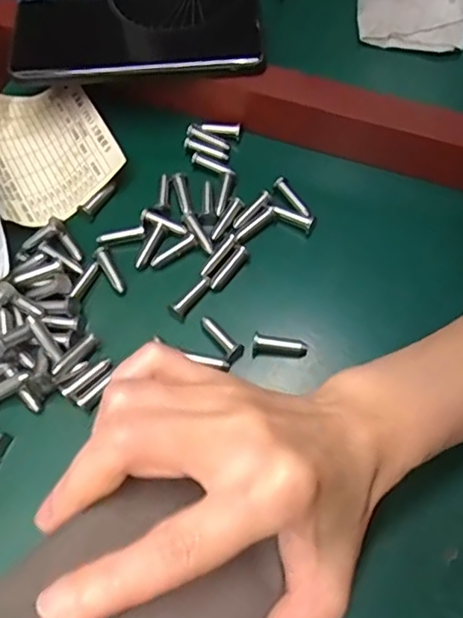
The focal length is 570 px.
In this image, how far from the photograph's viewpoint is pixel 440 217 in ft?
1.225

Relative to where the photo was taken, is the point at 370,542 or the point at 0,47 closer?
the point at 370,542

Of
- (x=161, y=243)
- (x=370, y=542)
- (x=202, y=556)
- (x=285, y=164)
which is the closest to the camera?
(x=202, y=556)

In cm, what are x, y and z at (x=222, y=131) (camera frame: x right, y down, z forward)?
(-0.6, -11.9, 38.1)

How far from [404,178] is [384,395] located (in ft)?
0.606

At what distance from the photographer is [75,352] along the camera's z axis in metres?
0.311

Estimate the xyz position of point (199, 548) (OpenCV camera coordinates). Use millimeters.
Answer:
(-9, 69, 167)

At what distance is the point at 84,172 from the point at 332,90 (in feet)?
0.540

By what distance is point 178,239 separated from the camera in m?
0.353

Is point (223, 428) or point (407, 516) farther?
point (407, 516)

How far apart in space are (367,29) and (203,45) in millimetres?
172

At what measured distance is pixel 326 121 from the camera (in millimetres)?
351

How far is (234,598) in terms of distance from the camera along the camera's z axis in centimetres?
19.1

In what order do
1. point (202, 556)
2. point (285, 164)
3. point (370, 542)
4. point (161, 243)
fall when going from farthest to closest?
point (285, 164) > point (161, 243) > point (370, 542) > point (202, 556)

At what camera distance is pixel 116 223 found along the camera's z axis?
355mm

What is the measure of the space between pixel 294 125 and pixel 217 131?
0.171 feet

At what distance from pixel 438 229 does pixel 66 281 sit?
243 millimetres

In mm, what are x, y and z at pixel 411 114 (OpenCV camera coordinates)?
(107, -115, 332)

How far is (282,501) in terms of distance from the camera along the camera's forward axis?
0.173 meters

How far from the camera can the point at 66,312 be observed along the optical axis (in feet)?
1.058

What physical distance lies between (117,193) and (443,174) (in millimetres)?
206

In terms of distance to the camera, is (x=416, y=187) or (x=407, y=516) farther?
(x=416, y=187)

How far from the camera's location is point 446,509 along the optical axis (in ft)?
0.930
